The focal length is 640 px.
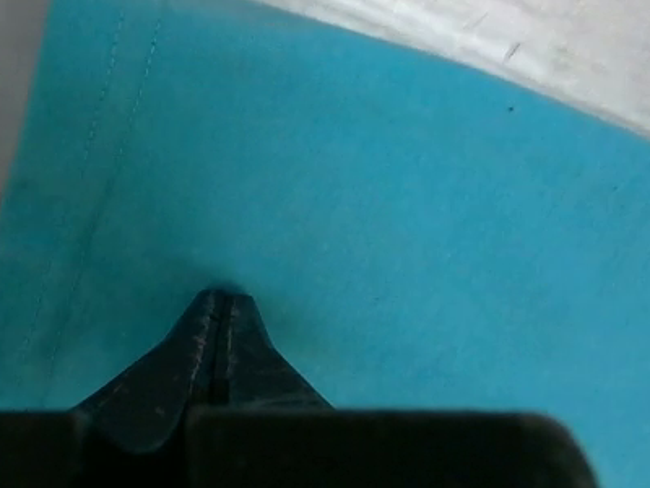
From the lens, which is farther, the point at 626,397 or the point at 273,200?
the point at 626,397

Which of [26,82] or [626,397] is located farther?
[626,397]

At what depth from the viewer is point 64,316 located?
0.140 metres

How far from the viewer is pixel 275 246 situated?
144 millimetres

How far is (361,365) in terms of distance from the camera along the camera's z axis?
0.519 feet

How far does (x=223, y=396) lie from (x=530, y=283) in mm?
96

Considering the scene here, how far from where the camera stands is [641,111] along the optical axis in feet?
0.493

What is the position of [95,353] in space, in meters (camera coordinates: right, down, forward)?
(-0.054, 0.026, 0.144)

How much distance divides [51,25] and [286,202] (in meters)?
0.061

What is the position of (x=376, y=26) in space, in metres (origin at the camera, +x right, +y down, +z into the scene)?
(0.010, -0.045, 0.134)

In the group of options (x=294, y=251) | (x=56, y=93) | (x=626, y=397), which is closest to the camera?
(x=56, y=93)

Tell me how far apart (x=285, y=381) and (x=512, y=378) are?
0.092 m

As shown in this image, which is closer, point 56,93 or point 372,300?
point 56,93

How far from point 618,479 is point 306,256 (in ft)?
0.361

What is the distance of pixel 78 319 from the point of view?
0.463 feet

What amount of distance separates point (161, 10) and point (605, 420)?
0.150m

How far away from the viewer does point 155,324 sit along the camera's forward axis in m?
0.145

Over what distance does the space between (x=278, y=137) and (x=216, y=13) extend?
0.092ft

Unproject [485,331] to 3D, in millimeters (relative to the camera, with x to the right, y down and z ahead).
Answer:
(38, 21, 161)

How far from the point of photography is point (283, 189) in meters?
0.140

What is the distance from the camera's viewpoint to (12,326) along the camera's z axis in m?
0.138

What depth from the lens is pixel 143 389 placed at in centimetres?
8.7

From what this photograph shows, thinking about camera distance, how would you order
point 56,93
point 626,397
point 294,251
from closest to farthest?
point 56,93
point 294,251
point 626,397
